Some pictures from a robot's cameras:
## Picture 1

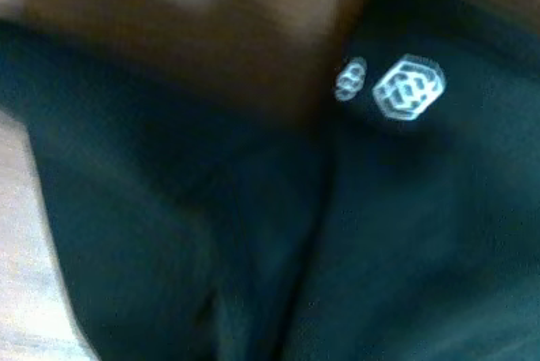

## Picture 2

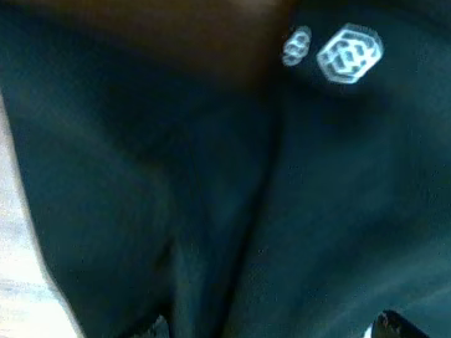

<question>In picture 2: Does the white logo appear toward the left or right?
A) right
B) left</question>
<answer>A</answer>
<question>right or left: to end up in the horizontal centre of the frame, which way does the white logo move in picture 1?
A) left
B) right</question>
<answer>A</answer>
